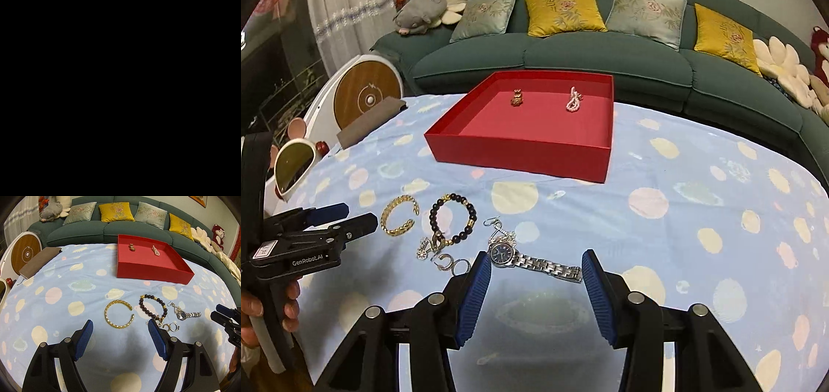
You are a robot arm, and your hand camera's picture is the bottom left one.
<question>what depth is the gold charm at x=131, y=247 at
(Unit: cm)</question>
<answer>34.6 centimetres</answer>
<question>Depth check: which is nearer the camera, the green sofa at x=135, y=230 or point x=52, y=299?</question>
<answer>point x=52, y=299</answer>
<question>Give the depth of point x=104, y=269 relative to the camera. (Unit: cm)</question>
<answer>25.6 centimetres</answer>
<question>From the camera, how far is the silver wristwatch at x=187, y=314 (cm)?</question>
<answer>18.9 centimetres</answer>
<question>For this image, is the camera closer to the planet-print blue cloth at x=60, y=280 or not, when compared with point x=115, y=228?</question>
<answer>yes</answer>
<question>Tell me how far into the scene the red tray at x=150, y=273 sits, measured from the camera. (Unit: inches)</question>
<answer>8.8 inches</answer>
